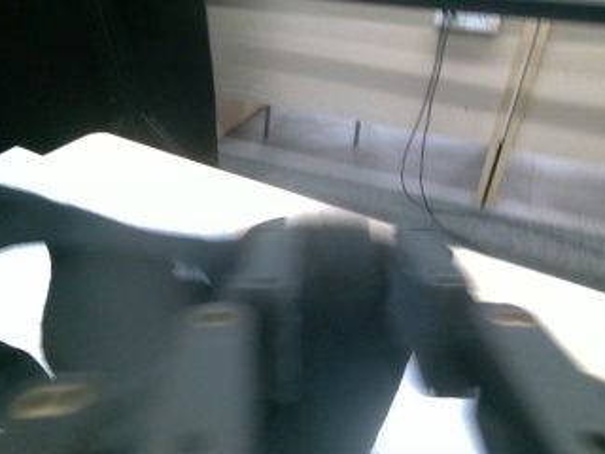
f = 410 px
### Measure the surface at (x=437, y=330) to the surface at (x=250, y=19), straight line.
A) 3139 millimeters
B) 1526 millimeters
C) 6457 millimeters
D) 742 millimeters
B

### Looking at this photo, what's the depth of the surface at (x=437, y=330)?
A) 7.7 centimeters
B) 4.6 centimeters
A

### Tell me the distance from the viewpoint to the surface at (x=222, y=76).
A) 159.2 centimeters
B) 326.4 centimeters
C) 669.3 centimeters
A

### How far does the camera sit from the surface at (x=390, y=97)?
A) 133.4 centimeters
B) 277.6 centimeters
A

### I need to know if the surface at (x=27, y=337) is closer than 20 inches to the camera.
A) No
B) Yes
B

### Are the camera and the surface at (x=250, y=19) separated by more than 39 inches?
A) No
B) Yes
B

